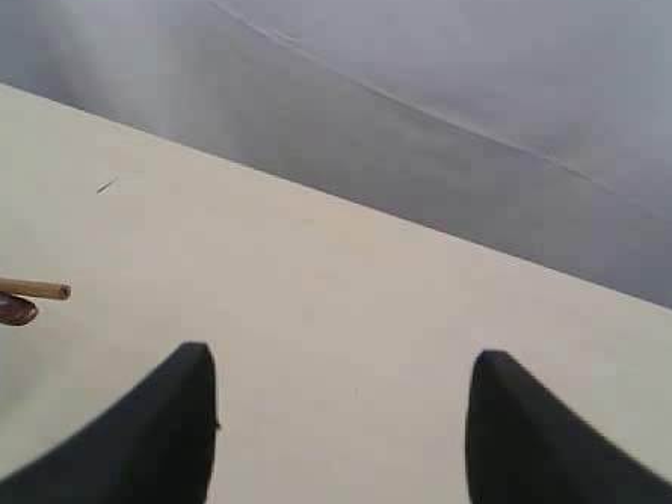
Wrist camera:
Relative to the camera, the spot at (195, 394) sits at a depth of 10 cm.
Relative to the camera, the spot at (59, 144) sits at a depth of 60 cm.
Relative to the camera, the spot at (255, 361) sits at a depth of 48 cm.
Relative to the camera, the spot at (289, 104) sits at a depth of 94 cm.
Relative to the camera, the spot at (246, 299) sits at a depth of 52 cm.
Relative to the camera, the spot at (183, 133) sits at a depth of 106 cm.
